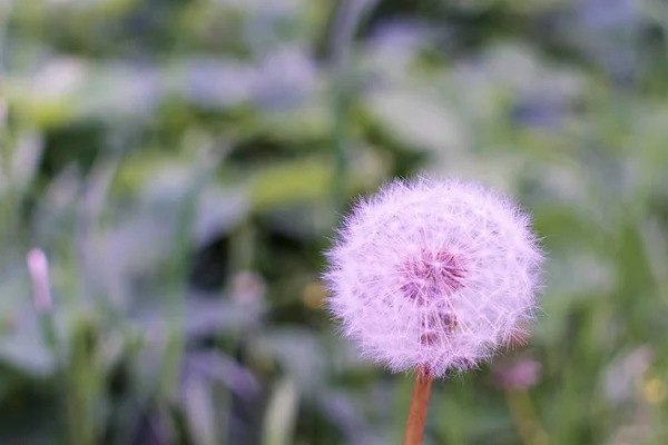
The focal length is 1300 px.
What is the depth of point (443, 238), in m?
0.269
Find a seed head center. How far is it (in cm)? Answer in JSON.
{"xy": [431, 275], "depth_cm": 26.2}
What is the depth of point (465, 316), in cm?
25.1
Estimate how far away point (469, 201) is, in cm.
28.3
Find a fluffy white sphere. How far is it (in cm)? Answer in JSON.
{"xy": [433, 274], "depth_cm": 26.2}
